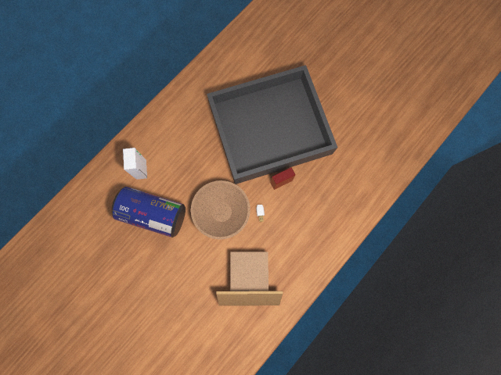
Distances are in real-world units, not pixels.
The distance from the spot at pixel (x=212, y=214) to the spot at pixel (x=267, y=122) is 22.0 cm.
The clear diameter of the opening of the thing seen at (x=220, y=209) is 10.3 cm.
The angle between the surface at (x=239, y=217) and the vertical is 45°.
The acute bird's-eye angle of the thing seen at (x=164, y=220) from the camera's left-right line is 17°.
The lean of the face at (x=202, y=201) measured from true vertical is 44°.
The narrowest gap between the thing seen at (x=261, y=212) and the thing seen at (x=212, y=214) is 2.6 cm.
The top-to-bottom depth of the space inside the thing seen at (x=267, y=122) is 3.6 cm.
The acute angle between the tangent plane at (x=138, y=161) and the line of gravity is 2°.
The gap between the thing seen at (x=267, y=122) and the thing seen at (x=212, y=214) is 0.6 cm.
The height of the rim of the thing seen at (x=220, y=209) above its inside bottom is 3.2 cm.
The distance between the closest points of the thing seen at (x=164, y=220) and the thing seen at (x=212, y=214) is 1.1 cm.
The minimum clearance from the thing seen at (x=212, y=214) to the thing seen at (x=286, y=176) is 5.7 cm.
